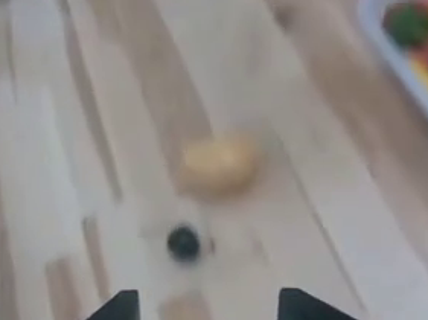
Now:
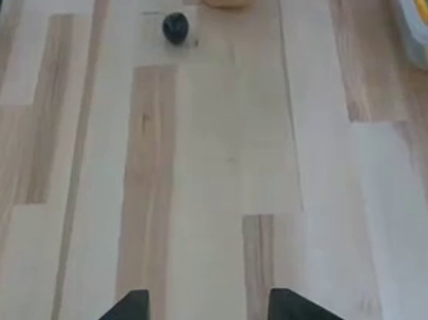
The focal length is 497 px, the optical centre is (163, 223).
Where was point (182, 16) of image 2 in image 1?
[185, 227]
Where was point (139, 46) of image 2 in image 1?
[151, 274]
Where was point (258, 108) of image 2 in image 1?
hidden
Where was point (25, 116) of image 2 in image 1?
out of view
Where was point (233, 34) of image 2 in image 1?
[250, 218]
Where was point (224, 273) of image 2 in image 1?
out of view
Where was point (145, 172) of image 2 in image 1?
out of view
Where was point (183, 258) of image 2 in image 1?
out of view
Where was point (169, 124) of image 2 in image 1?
out of view
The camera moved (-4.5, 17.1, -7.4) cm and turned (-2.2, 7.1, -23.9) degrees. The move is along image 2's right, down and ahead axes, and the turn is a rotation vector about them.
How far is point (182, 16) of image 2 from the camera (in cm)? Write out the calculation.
Same point in image 1: (185, 227)
Lens distortion: small
Corrected for the turn = (185, 227) rotated by (2.2, -7.1, 23.9) degrees = (125, 204)
Disparity in y = 204 - 16 = 188 px
Pixels from centre = 204 - 223 = -19 px
Depth = (focal length × move down - pixels from centre × move ahead) / disparity = (497 × 17.1 - (-19) × (-7.4)) / 188 = (8498.7 - 140.6) / 188 = 8358.1 / 188 = 44.5 cm
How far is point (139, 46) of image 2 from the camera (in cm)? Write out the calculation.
Same point in image 1: (151, 274)
Lens distortion: small
Corrected for the turn = (151, 274) rotated by (2.2, -7.1, 23.9) degrees = (75, 234)
Disparity in y = 234 - 46 = 188 px
Pixels from centre = 234 - 223 = 11 px
Depth = (focal length × move down - pixels from centre × move ahead) / disparity = (497 × 17.1 - 11 × (-7.4)) / 188 = (8498.7 - (-81.4)) / 188 = 8580.1 / 188 = 45.6 cm
